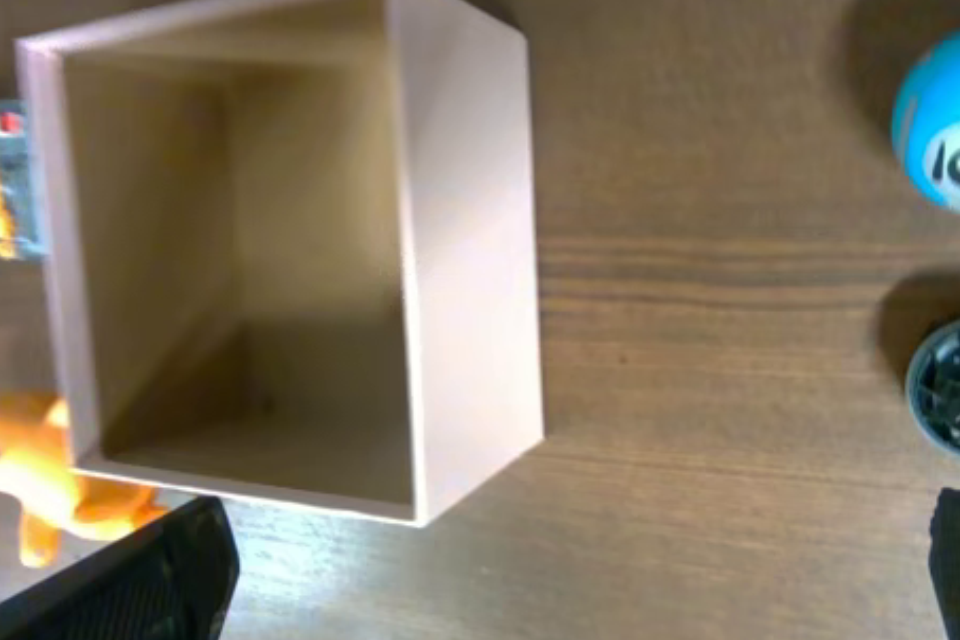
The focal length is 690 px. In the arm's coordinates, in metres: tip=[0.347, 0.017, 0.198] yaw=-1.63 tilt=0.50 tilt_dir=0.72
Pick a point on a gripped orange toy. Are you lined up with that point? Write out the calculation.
Gripped orange toy: pixel (7, 443)
Spot straight below the gripper: (744, 331)
Gap right in the picture ≈ -0.397 m
Gap up in the picture ≈ -0.080 m
Picture right, in the arm's axes = (cos(yaw), sin(yaw)) = (cos(-1.63), sin(-1.63)) = (-0.059, -0.998)
Picture up, in the arm's axes = (-sin(yaw), cos(yaw)) = (0.998, -0.059)
Move = gap right × picture right + gap up × picture up = -0.397 × (-0.059, -0.998) + (-0.080) × (0.998, -0.059) = (-0.056, 0.401) m
Goal = tip + move = (0.347, 0.017) + (-0.056, 0.401) = (0.291, 0.418) m
Length of the move = √((-0.056)² + 0.401²) = 0.405 m
Lined up (within 0.02 m)? 0.405 ≥ 0.02, so no
